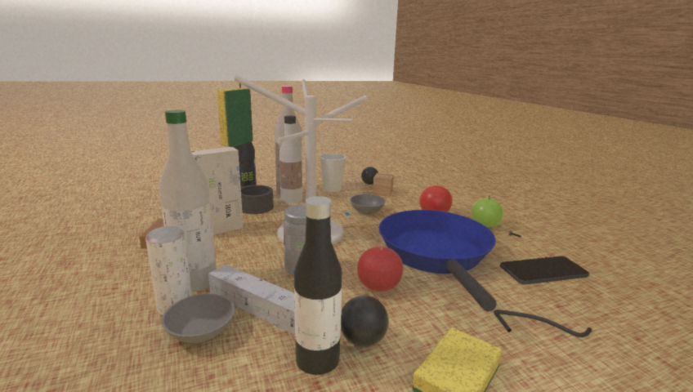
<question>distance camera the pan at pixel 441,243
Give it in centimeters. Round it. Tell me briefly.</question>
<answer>87 cm from the camera.</answer>
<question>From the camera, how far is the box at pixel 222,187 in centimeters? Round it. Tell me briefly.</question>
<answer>Depth: 87 cm.</answer>
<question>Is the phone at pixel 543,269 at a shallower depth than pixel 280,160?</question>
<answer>Yes.</answer>
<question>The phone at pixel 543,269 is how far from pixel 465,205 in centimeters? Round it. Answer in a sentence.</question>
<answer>My estimate is 36 cm.</answer>
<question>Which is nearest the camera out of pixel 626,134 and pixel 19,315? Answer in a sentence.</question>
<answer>It's pixel 19,315.</answer>
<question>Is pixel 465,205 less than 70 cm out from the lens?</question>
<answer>No.</answer>
